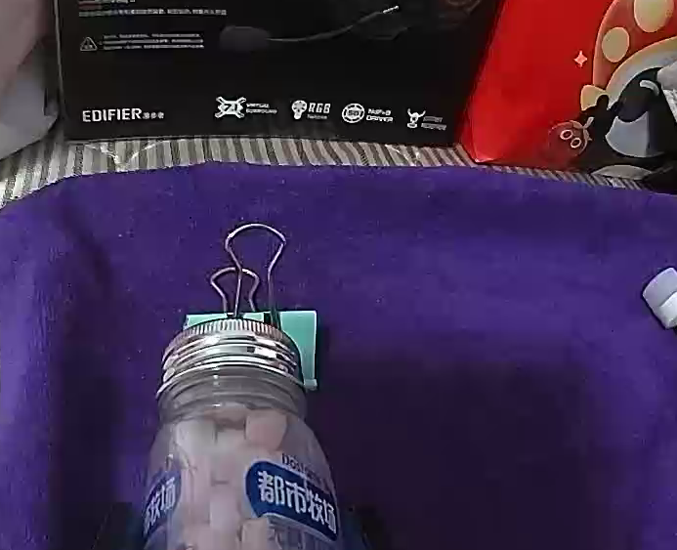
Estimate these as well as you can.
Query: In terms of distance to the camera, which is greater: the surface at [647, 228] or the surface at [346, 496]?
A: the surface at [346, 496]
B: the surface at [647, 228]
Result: B
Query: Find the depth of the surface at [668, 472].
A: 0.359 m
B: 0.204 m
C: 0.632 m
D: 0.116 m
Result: B
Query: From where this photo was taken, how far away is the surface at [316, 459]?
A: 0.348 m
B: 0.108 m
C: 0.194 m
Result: B
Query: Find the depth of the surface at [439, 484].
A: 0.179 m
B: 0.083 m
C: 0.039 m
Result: A
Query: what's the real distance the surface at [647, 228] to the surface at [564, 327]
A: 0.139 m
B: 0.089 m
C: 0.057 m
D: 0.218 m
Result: B
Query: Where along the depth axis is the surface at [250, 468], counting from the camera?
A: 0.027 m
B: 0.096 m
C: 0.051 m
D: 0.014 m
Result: B
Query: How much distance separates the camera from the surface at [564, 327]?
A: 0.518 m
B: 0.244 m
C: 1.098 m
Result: B
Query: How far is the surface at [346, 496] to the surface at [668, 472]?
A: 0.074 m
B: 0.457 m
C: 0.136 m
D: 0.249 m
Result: C
